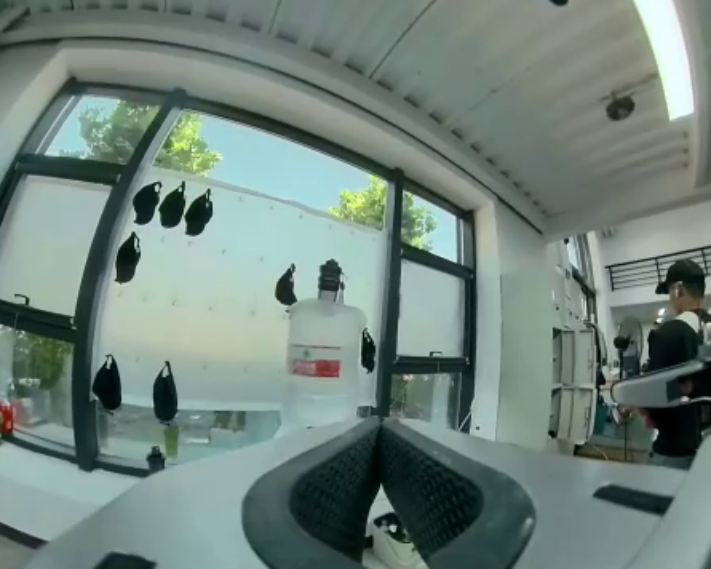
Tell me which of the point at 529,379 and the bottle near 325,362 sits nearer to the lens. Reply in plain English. Between the point at 529,379 and the bottle near 325,362, the one closer to the camera is the bottle near 325,362.
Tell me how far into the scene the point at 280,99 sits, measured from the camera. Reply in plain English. The point at 280,99 sits 1.3 metres from the camera.
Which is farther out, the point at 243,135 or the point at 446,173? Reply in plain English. For the point at 243,135 versus the point at 446,173, the deeper object is the point at 446,173.
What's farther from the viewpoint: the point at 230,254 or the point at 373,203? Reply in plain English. Of the pair the point at 230,254 and the point at 373,203, the one farther out is the point at 373,203.
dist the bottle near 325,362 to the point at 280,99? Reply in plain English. The estimated distance from the point at 280,99 to the bottle near 325,362 is 1.6 metres.
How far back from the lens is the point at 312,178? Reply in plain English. Judging by eye, the point at 312,178 is 1.6 metres from the camera.
